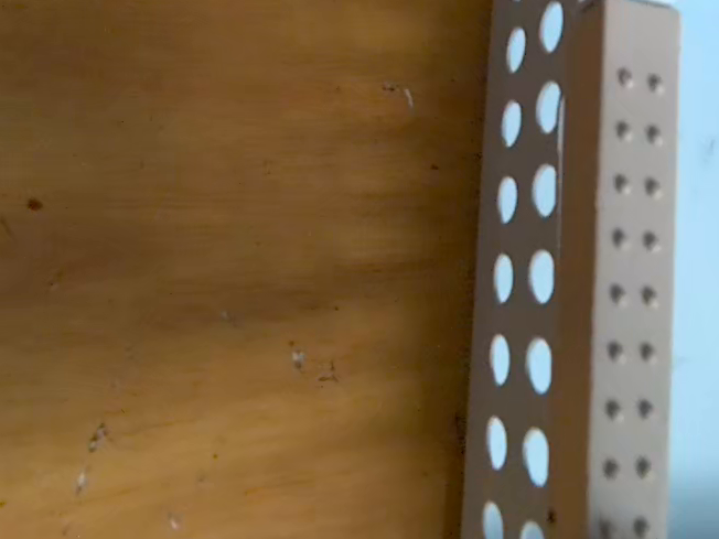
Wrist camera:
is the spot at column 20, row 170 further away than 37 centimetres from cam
no
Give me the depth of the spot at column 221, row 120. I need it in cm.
16.4
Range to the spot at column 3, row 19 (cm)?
15.6
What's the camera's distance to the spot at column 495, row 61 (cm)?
16.1
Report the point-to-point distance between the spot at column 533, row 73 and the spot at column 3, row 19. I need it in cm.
9.8
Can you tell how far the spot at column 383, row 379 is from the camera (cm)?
17.0
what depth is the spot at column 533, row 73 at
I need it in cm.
13.6
